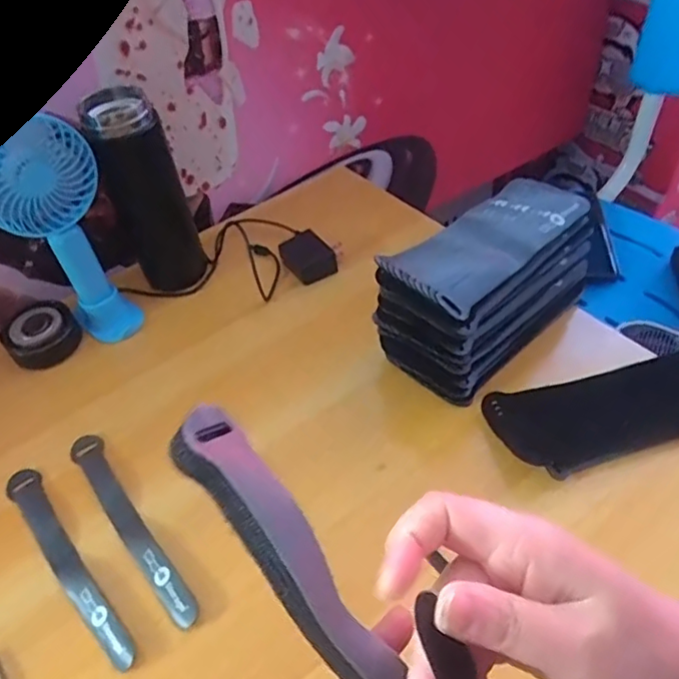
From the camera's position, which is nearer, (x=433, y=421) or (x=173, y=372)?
(x=433, y=421)

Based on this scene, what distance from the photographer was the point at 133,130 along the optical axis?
0.563 m

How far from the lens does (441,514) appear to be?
0.211m

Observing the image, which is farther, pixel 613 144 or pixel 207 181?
pixel 613 144

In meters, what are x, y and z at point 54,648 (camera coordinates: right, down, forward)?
(-0.197, 0.214, 0.397)

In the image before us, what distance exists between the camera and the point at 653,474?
445 mm

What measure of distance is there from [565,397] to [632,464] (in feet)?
0.240

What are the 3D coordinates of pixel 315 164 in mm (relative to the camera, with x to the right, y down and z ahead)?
(-36, -266, 880)

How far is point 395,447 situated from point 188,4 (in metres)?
0.549

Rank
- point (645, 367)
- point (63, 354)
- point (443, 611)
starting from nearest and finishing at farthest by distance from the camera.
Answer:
1. point (443, 611)
2. point (645, 367)
3. point (63, 354)

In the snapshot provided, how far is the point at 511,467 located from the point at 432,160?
0.697m

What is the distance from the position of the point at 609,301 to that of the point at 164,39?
0.615 m

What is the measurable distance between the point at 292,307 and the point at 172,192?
180 mm

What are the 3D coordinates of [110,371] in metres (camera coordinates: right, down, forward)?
(-0.239, 0.033, 0.601)

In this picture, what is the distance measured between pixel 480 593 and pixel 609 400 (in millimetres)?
347

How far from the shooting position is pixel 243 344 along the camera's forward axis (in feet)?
1.935

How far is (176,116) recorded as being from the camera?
0.706 meters

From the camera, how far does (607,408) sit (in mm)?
486

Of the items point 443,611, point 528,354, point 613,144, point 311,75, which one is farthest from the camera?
point 613,144

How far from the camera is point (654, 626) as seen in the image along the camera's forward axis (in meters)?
0.206

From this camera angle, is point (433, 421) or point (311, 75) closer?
point (433, 421)

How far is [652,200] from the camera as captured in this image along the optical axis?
1250mm

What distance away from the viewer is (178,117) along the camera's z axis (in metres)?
0.708
